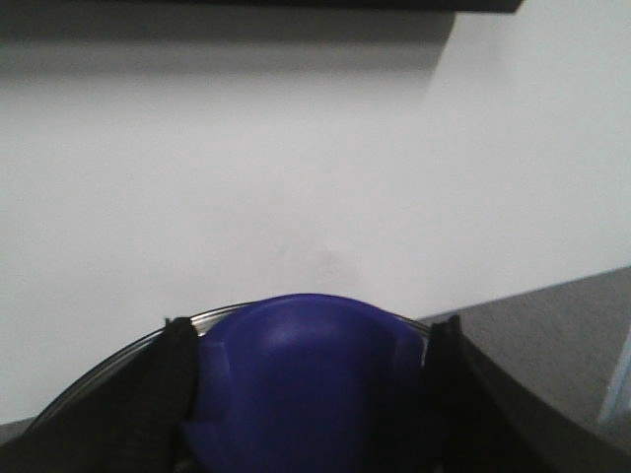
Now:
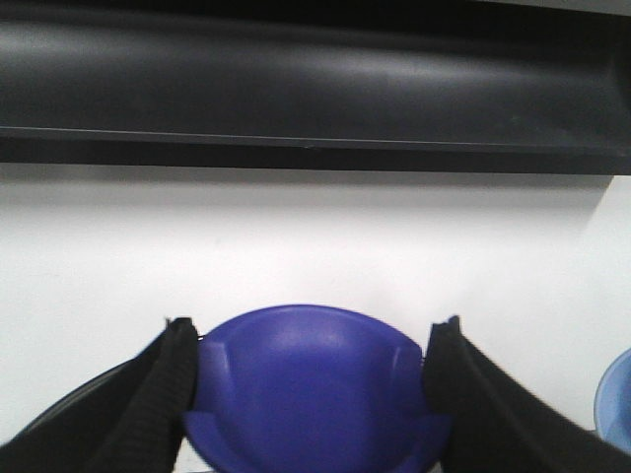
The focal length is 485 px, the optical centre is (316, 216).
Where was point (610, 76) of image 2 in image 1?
out of view
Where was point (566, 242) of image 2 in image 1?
[409, 111]
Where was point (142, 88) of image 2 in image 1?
out of view
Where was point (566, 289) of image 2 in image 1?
[412, 165]
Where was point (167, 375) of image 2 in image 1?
on the gripper
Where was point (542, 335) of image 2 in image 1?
[390, 218]
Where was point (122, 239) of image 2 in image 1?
out of view
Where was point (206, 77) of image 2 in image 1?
out of view
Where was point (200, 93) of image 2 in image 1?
out of view
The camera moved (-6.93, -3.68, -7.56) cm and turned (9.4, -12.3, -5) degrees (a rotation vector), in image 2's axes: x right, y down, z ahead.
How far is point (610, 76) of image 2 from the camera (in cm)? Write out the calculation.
In image 1: out of view, so can't triangulate
Depth by eye ≈ 40.8 cm
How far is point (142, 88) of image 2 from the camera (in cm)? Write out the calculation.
In image 1: out of view, so can't triangulate
Depth by eye ≈ 32.0 cm
